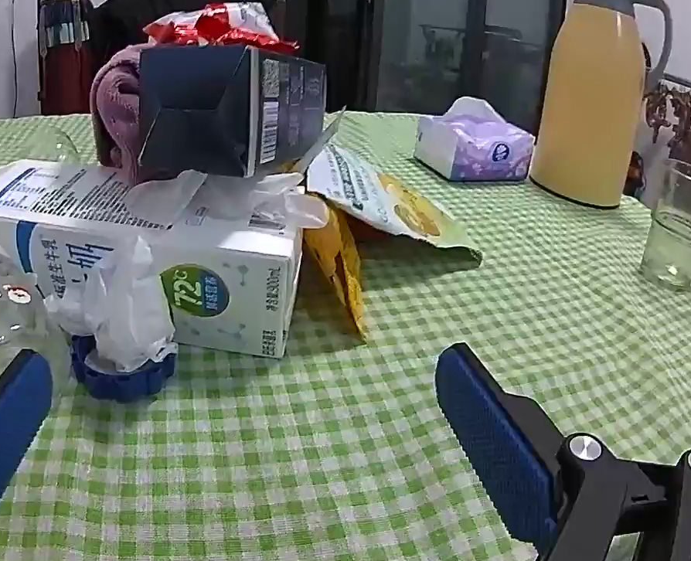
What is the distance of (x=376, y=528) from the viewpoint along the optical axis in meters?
0.174

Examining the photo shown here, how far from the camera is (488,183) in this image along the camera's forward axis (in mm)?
570

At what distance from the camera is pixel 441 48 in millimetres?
2210

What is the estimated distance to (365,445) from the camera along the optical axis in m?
0.212

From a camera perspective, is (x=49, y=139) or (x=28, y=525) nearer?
(x=28, y=525)

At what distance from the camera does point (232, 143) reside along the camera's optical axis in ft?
0.656

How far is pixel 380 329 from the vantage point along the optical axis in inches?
11.51

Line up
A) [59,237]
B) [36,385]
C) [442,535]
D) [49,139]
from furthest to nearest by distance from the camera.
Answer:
[49,139]
[59,237]
[442,535]
[36,385]

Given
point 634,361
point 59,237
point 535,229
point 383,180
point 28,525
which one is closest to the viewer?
point 28,525

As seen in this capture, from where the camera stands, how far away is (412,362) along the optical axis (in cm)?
26.8

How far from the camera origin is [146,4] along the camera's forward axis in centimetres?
96.7

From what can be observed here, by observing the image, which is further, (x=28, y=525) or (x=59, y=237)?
(x=59, y=237)

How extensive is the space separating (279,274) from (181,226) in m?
0.053

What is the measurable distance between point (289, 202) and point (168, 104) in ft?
0.245

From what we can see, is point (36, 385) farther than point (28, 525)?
No

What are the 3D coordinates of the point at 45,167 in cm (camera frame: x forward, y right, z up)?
(25.0, -18.7, 6.8)

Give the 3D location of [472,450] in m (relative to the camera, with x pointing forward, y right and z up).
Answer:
(0.099, 0.029, -0.038)

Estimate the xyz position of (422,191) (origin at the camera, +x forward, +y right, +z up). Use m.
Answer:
(0.515, 0.086, 0.095)

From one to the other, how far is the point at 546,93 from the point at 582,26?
0.348ft

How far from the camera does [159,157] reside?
0.682 feet

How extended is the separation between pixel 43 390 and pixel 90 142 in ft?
1.847

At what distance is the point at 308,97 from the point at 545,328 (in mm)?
219

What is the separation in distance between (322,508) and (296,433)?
4.3 cm
